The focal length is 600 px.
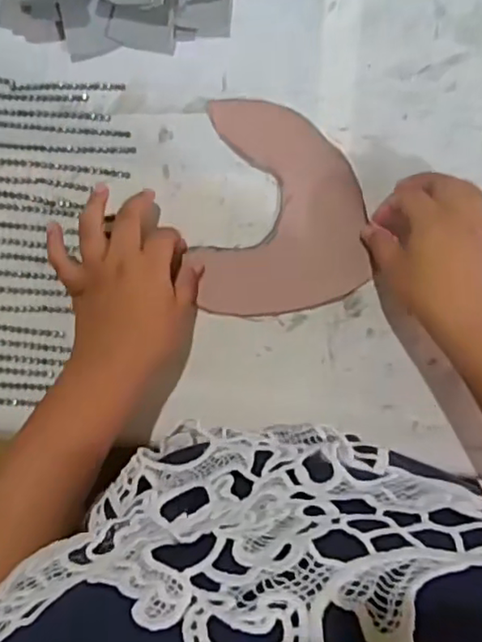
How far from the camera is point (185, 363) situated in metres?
0.458

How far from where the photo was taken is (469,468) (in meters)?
0.470

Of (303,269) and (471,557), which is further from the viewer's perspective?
(303,269)

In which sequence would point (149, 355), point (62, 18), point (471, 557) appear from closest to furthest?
point (471, 557) → point (149, 355) → point (62, 18)

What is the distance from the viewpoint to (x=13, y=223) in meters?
0.461

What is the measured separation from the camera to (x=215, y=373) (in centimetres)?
46.2

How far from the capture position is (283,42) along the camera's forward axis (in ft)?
1.548

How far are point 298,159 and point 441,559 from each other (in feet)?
1.093

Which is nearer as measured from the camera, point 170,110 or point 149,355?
point 149,355

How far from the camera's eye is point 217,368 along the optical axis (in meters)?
0.463

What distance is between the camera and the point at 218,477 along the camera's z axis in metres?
0.281

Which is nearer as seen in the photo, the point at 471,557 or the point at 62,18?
the point at 471,557

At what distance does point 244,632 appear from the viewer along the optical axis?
0.183 meters

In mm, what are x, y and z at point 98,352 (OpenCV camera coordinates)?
(-94, 20, 394)

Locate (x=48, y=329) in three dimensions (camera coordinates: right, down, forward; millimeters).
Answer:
(-149, 6, 459)

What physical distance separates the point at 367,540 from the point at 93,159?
1.186 ft

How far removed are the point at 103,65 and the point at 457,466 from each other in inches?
16.23

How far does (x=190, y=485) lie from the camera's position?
27.8 centimetres

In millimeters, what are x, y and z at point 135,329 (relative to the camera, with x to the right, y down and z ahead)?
(-71, 5, 400)

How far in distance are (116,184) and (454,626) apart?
0.376 meters

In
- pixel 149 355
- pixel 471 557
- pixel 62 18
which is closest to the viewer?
pixel 471 557

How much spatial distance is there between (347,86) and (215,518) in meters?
0.365

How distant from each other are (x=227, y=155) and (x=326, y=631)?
361 millimetres
